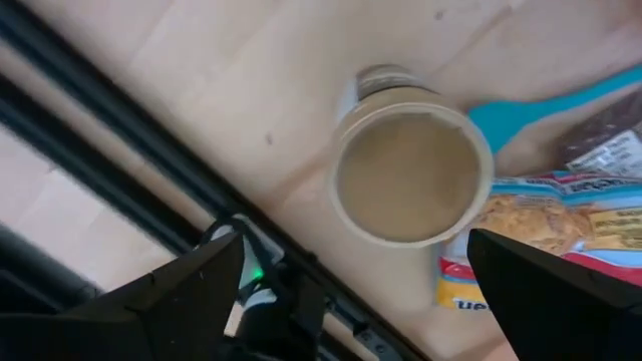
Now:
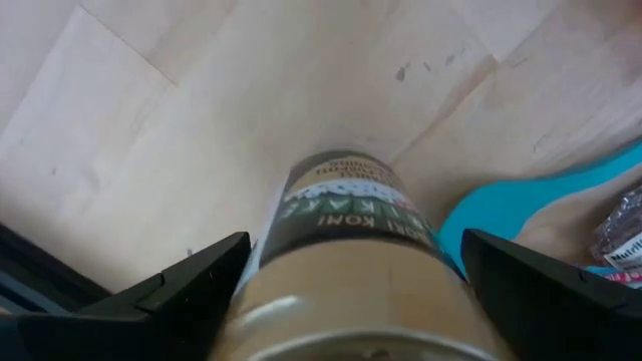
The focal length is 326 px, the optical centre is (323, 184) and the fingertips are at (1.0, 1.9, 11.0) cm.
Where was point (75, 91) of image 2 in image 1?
out of view
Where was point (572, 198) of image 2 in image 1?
[553, 119]
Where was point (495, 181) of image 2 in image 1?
[497, 100]
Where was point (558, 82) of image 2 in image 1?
[554, 30]
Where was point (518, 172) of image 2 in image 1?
[515, 96]
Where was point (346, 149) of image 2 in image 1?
[392, 67]
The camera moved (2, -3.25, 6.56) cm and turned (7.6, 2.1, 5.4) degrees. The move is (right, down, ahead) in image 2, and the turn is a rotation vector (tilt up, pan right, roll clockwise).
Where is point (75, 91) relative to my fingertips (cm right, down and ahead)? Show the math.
In image 1: out of view, so can't triangulate
Depth by eye: about 12.9 cm
Right of the camera = (x - centre x) * depth / focal length = (75 - 323) * 12.9 / 326 = -9.8 cm
Down from the camera = (y - centre y) * depth / focal length = (91 - 184) * 12.9 / 326 = -3.7 cm
From the fingertips = (right, down, depth) - fingertips = (-9.8, -3.7, 12.9) - (1.0, 1.9, 11.0) = (-10.8, -5.6, 1.9) cm
Between the fingers? no
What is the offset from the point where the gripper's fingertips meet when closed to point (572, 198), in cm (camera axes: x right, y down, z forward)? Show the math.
In image 1: (553, 119)
Lens distortion: small
Without the rotation = (553, 119) rotated by (-7.6, -2.1, -5.4) degrees = (526, 144)
Disparity in y = 144 - 198 = -54 px
Pixels from centre = 144 - 184 = -40 px
Depth = (focal length * move down - pixels from centre * move ahead) / disparity = (326 * (-3.25) - (-40) * 6.56) / (-54) = (-1059.5 - (-262.4)) / (-54) = -797.1 / (-54) = 14.8 cm
Right of the camera = (x - centre x) * depth / focal length = (572 - 323) * 14.8 / 326 = 11.3 cm
Down from the camera = (y - centre y) * depth / focal length = (198 - 184) * 14.8 / 326 = 0.6 cm
From the fingertips = (right, down, depth) - fingertips = (11.3, 0.6, 14.8) - (1.0, 1.9, 11.0) = (10.3, -1.3, 3.8) cm
Between the fingers? no
